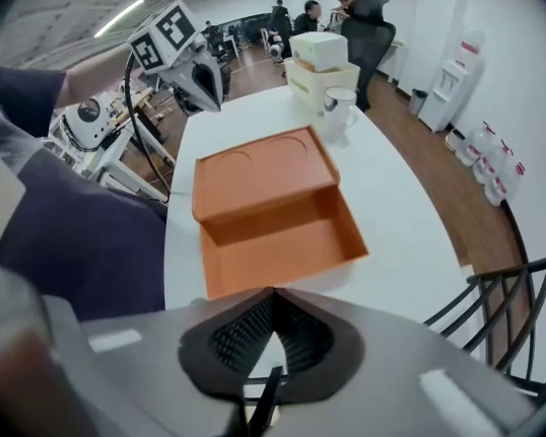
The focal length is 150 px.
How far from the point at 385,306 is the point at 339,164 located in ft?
0.964

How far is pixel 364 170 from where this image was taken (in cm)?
29.2

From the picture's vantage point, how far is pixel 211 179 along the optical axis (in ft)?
0.894

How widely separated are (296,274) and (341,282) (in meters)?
0.077

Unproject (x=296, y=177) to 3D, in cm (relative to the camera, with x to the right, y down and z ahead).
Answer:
(3.9, -6.6, 24.1)

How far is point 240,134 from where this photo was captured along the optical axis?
40.6 centimetres

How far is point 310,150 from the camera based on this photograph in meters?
0.255

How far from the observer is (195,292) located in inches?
10.56

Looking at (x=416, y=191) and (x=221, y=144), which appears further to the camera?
(x=221, y=144)

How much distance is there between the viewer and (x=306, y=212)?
28.4cm

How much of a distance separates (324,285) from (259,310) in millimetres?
186

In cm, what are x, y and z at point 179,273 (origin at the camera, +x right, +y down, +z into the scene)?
(-19.9, 11.7, 28.9)

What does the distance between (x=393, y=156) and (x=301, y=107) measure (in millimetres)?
301

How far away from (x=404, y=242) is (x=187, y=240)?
0.438 meters

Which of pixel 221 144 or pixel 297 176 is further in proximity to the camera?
pixel 221 144

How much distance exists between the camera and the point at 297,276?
24.7 centimetres

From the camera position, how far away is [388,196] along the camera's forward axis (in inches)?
10.32

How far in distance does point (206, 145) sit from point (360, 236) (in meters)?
0.466

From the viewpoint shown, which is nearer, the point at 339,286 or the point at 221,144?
the point at 339,286

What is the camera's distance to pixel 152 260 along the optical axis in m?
0.286

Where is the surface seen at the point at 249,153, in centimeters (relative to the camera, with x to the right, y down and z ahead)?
(-4.6, -12.4, 27.7)
